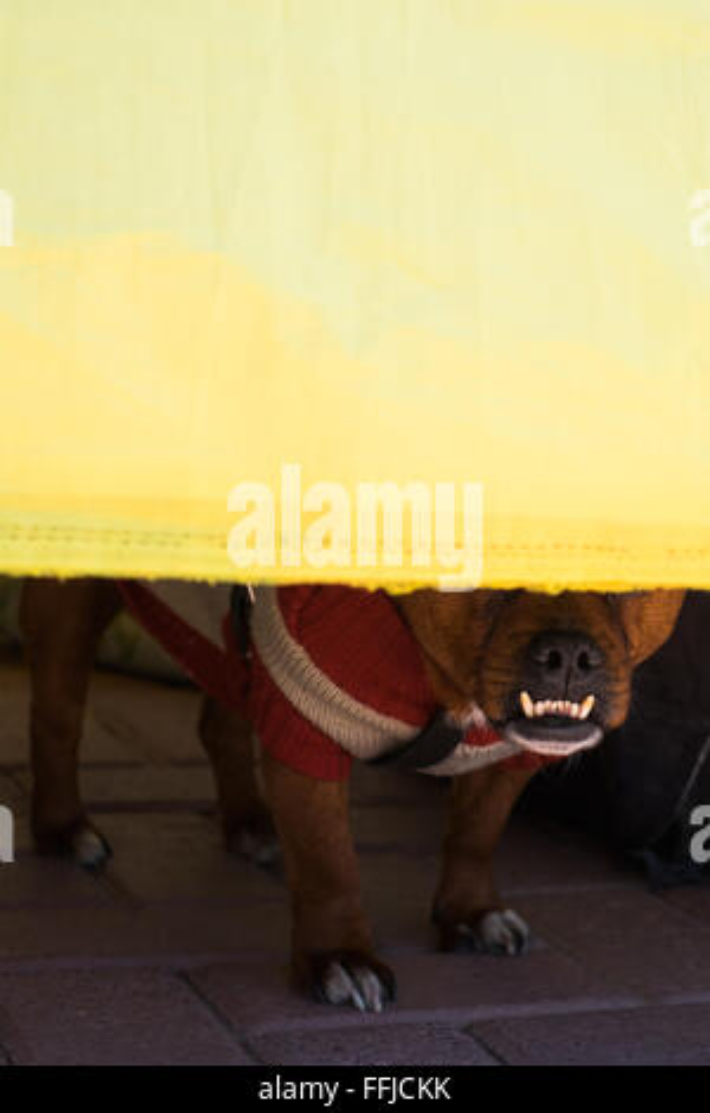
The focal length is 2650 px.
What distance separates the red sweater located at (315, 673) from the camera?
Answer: approximately 1.43 meters
